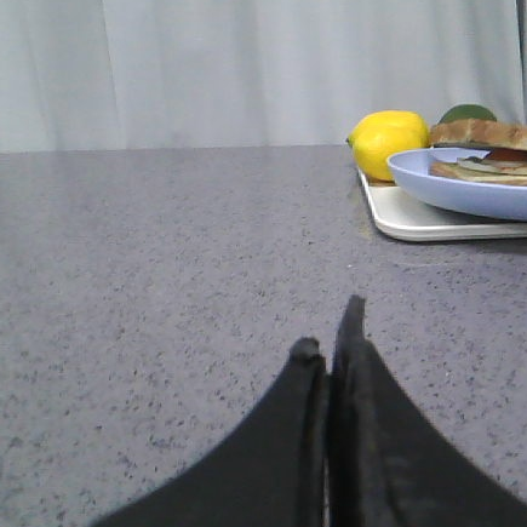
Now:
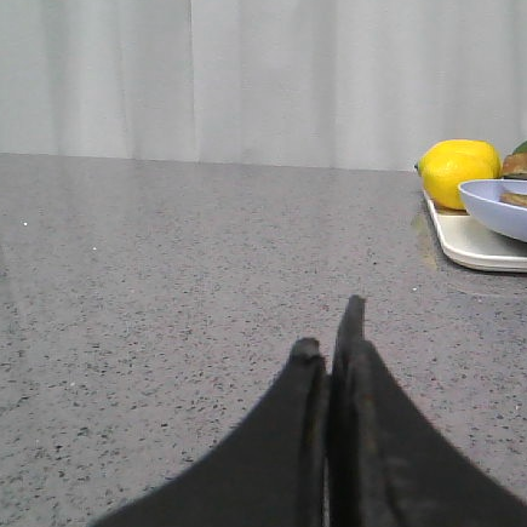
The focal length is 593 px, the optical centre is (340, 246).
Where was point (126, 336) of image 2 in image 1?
[56, 340]
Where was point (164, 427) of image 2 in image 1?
[98, 429]
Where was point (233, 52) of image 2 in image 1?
[150, 33]
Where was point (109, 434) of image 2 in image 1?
[42, 442]
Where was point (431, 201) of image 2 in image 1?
[364, 175]
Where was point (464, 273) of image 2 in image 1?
[397, 245]
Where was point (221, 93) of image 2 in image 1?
[142, 77]
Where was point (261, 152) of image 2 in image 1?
[190, 135]
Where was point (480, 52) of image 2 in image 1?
[402, 21]
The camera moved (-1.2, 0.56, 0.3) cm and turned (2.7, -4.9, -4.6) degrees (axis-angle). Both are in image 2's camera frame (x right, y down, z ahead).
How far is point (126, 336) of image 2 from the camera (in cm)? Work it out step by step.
In image 1: (56, 340)
Lens distortion: small
Corrected for the turn = (56, 340) rotated by (-2.7, 4.9, 4.6) degrees = (107, 344)
Parallax in x = 107 − 126 = -19 px
Pixels from centre = 107 − 340 = -233 px
Depth = (focal length × move right − pixels from centre × move ahead) / parallax = (593 × (-1.2) − (-233) × 0.3) / (-19) = (-711.6 − (-69.9)) / (-19) = -641.7 / (-19) = 33.8 cm
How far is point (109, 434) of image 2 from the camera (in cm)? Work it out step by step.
In image 1: (42, 442)
Lens distortion: small
Corrected for the turn = (42, 442) rotated by (-2.7, 4.9, 4.6) degrees = (84, 443)
Parallax in x = 84 − 109 = -25 px
Pixels from centre = 84 − 340 = -256 px
Depth = (focal length × move right − pixels from centre × move ahead) / parallax = (593 × (-1.2) − (-256) × 0.3) / (-25) = (-711.6 − (-76.8)) / (-25) = -634.8 / (-25) = 25.4 cm
